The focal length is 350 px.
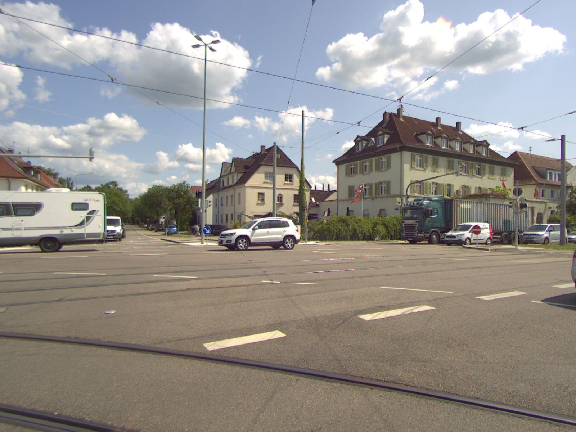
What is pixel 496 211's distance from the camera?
1266 inches

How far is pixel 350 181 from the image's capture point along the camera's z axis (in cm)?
4856

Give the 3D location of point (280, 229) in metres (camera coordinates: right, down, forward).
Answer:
(-0.40, 0.69, 18.61)

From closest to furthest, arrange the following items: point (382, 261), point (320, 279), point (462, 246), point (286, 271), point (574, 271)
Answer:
point (574, 271) < point (320, 279) < point (286, 271) < point (382, 261) < point (462, 246)

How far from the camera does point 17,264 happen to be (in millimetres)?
10612

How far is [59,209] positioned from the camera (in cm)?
1718

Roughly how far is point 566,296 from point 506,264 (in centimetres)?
588

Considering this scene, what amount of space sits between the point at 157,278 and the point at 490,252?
14873 mm

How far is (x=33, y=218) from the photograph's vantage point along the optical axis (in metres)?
16.7

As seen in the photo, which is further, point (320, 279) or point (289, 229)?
point (289, 229)

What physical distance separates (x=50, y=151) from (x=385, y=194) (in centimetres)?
3334

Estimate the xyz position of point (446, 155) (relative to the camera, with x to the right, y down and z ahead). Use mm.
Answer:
(19976, -7305, 44069)

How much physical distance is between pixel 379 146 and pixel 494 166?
743 inches

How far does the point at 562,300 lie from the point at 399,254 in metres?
8.90

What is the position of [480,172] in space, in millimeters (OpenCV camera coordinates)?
(26118, -5700, 47423)

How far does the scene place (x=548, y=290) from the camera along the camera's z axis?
7.09 metres

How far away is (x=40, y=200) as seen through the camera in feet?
55.4

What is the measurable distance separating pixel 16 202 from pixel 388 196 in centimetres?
3541

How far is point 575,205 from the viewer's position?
176 feet

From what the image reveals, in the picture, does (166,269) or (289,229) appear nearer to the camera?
(166,269)

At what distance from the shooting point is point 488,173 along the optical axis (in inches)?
1902

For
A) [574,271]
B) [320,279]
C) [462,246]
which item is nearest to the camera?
[574,271]
